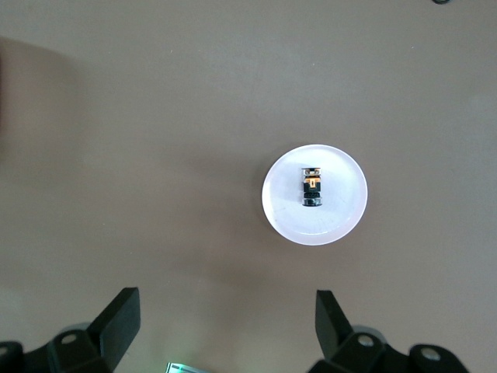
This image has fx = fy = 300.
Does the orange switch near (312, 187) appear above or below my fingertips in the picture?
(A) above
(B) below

A

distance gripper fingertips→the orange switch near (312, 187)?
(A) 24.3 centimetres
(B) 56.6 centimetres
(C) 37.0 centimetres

C

